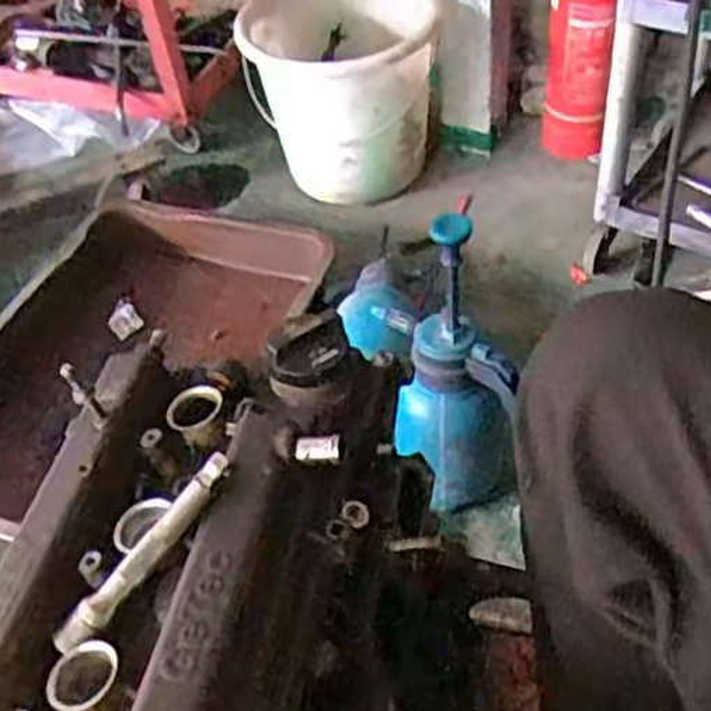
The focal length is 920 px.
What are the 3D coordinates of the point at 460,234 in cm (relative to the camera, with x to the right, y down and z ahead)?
(10.3, -11.8, 89.1)

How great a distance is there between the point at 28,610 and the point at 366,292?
2.771 feet

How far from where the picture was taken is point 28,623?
0.460m

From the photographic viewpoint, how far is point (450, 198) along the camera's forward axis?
1634mm

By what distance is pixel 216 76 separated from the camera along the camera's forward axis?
1.756m

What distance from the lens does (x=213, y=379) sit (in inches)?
23.11

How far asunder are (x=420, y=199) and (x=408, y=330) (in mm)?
619

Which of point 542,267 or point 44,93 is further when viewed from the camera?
point 44,93

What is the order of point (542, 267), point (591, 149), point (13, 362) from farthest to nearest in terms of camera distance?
1. point (591, 149)
2. point (542, 267)
3. point (13, 362)

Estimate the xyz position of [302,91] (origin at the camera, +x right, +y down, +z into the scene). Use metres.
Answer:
(-0.085, -0.421, 1.467)

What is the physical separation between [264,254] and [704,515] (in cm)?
112.0

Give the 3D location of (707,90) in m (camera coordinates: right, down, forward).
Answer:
(0.627, -0.472, 1.615)

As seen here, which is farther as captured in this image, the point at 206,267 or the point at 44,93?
the point at 44,93

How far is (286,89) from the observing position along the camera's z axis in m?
1.470

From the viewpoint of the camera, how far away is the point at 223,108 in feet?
5.702

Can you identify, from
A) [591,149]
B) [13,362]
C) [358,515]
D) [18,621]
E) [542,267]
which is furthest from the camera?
[591,149]

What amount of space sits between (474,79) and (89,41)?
76.0cm

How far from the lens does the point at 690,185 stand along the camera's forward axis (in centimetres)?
142.6

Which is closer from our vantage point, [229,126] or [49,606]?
[49,606]

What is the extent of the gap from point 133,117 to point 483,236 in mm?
668

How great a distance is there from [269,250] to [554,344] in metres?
1.040

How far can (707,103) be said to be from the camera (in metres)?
1.601

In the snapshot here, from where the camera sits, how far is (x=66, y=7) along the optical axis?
6.160 feet
